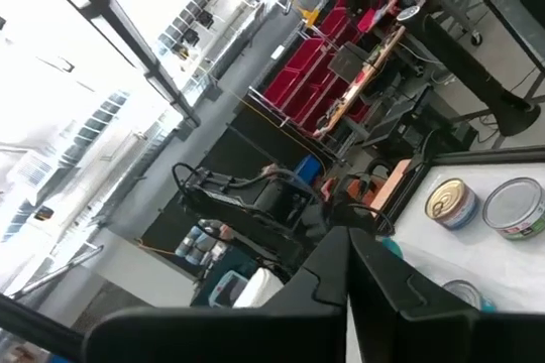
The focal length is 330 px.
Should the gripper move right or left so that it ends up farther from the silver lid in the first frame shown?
left

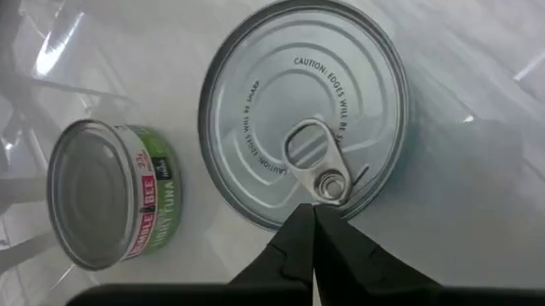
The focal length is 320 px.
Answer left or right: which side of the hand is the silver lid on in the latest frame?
left

